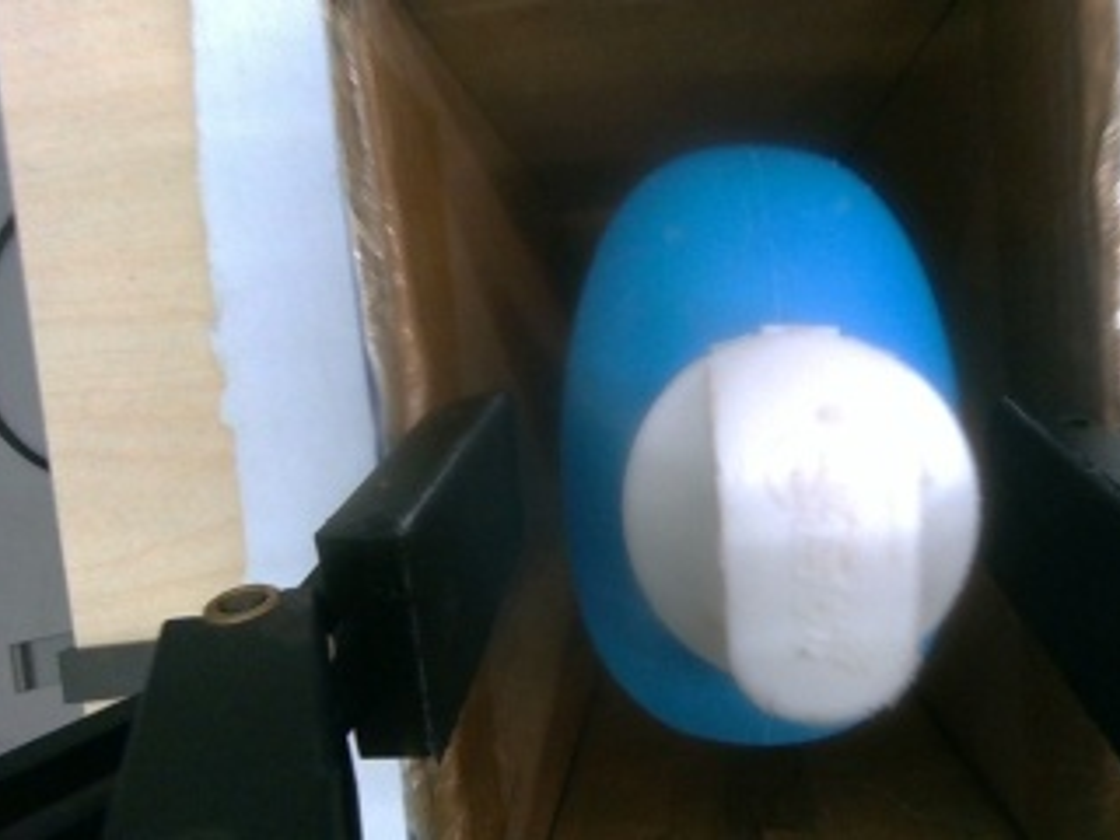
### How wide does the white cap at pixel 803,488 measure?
2.9 centimeters

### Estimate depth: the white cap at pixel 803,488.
6.0 centimeters

